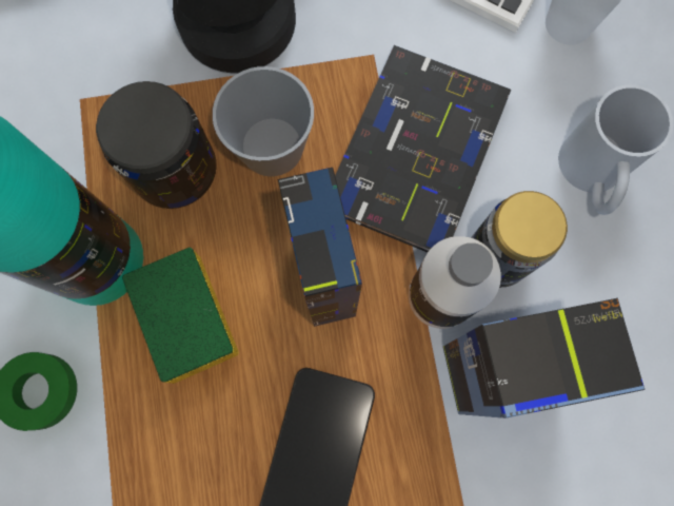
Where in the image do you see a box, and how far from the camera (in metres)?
(543, 362), 0.420 metres

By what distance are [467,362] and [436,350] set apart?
0.09m

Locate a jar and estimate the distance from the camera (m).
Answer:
(156,144), 0.523 m

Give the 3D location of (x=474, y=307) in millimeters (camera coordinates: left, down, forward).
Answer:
(-106, 42, 493)

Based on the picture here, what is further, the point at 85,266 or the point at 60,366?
the point at 60,366

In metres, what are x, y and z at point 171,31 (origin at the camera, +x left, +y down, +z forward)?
(0.172, -0.229, 0.665)

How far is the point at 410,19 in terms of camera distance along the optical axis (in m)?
0.67

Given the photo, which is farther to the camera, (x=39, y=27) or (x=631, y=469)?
(x=39, y=27)

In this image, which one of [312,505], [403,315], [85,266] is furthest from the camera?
[403,315]

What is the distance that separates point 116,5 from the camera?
67.2 centimetres

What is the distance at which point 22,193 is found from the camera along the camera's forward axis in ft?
1.25

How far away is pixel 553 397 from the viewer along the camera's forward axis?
41.5cm

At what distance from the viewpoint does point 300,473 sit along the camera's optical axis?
0.56 m

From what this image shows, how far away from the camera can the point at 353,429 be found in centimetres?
56.5

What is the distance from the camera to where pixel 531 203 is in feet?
1.65

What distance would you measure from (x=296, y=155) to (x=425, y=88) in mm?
153

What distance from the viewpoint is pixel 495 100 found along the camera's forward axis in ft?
2.06

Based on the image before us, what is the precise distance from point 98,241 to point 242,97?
0.19 meters

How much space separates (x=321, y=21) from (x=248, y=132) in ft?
0.47

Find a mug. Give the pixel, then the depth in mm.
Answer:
[628, 130], 603 mm
